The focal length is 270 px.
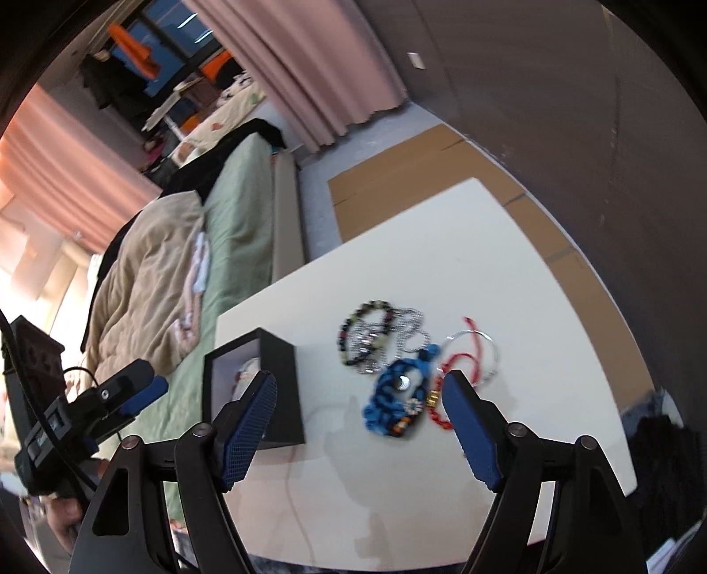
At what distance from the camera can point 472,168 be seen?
88.9 cm

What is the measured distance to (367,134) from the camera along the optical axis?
1387 millimetres

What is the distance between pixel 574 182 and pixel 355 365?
66.8 centimetres

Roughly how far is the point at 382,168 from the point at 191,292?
3.302 ft

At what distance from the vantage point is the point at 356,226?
41.04 inches

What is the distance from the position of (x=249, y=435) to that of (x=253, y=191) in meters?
0.871

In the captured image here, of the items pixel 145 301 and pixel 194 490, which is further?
pixel 145 301

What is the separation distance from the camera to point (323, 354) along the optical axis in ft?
0.939

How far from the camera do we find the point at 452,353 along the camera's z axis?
0.220 m

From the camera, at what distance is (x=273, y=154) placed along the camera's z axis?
45.14 inches

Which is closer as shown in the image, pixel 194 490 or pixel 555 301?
pixel 194 490

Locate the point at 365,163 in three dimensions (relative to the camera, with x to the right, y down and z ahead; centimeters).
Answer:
(4.3, -69.9, 123.1)

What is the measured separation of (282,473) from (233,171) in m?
0.960

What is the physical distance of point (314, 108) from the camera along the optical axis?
123.2 cm

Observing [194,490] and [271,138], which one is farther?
[271,138]

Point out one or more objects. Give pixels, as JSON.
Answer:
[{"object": "beaded bracelet", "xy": [367, 338]}, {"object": "box", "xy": [276, 375]}, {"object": "red cord", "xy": [469, 353]}, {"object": "blue bracelet", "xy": [396, 398]}]

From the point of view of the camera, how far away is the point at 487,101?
0.619m

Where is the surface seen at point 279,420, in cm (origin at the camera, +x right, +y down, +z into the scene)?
(-7.2, 10.8, 23.0)
